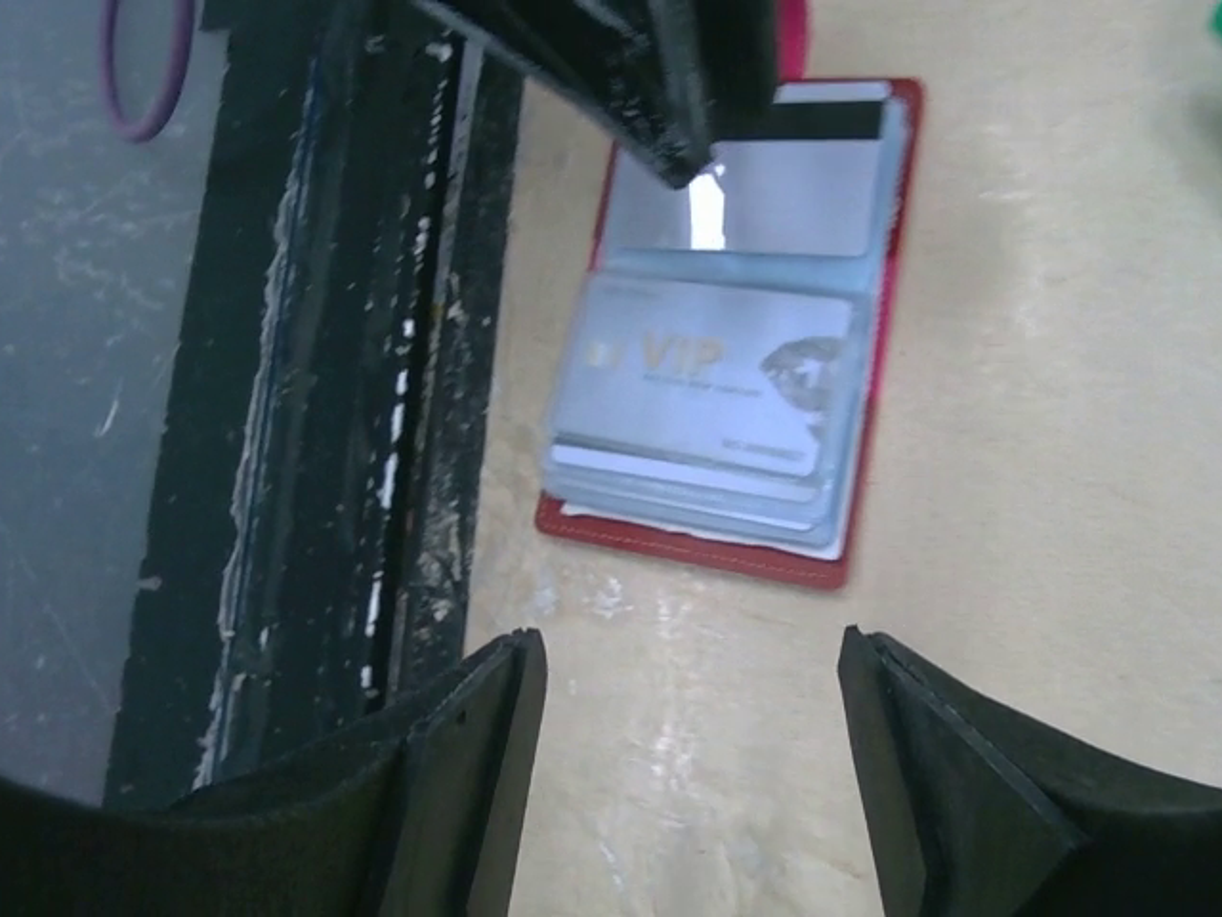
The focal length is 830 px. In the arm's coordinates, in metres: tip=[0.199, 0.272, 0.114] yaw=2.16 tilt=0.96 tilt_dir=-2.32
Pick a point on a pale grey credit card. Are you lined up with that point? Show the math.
Pale grey credit card: at (703, 381)
Where the gripper would land if lowered vertically: (807, 594)
Error right in the image ≈ -0.029 m
Error up in the image ≈ 0.064 m
Image right, in the arm's axes = (cos(yaw), sin(yaw)) = (cos(2.16), sin(2.16)) = (-0.556, 0.831)
Image up, in the arm's axes = (-sin(yaw), cos(yaw)) = (-0.831, -0.556)
Move = error right × image right + error up × image up = -0.029 × (-0.556, 0.831) + 0.064 × (-0.831, -0.556) = (-0.037, -0.060) m
New position = tip + move = (0.199, 0.272) + (-0.037, -0.060) = (0.162, 0.212) m
Distance to move = √((-0.037)² + (-0.060)²) = 0.070 m
Lined up (within 0.02 m)? 0.070 ≥ 0.02, so no
